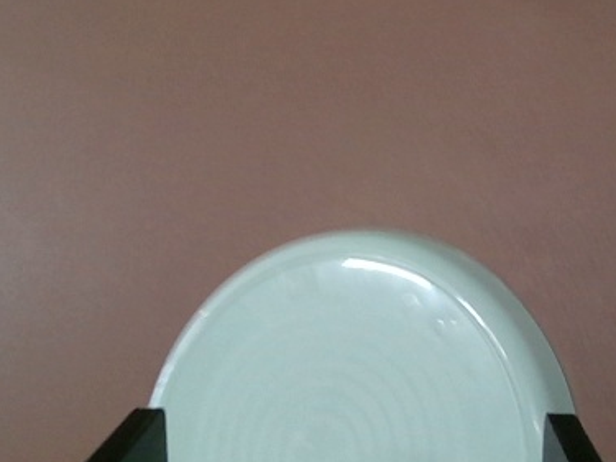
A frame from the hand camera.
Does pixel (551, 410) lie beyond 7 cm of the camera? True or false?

True

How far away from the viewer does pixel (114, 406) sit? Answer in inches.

12.4 in

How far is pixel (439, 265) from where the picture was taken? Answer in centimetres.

17.0 cm

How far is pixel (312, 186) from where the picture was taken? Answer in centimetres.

29.9 cm

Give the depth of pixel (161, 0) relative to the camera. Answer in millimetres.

388 mm

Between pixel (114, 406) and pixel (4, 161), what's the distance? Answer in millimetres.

181 mm

